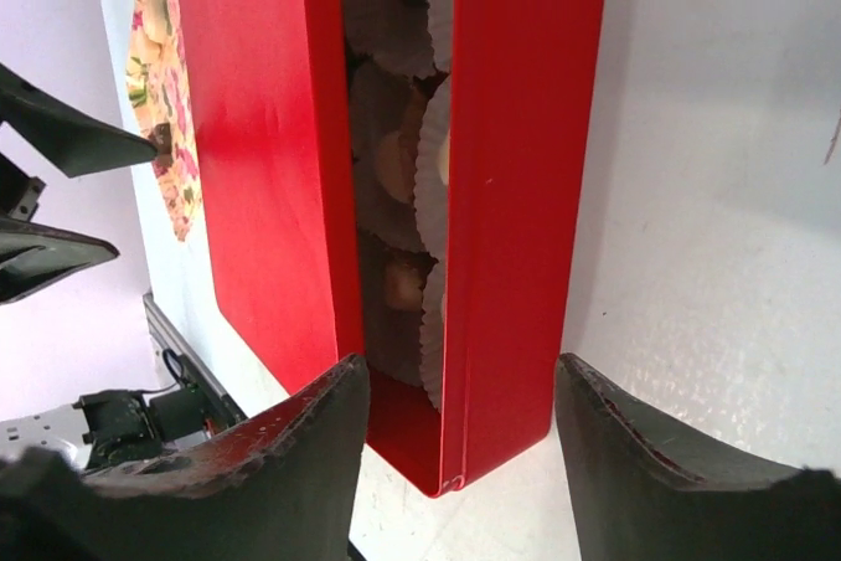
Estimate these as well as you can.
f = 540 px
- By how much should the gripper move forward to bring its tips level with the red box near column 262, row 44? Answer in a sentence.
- That'd be 0.124 meters.
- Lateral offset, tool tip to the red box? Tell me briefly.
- Estimate: 0.076 meters to the left.
